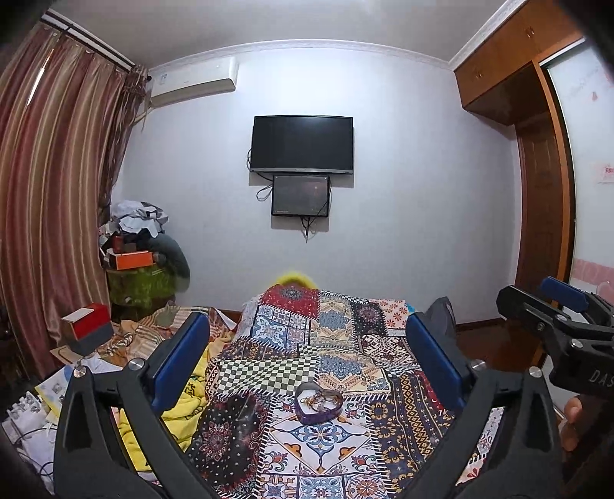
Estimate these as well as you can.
closer to camera (the point at x=132, y=112 vs the point at x=360, y=394) = point at x=360, y=394
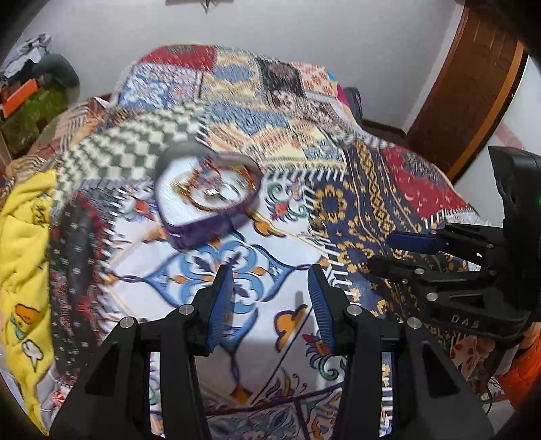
closer to camera (the point at x=347, y=291 vs the point at x=364, y=65) = point at x=347, y=291
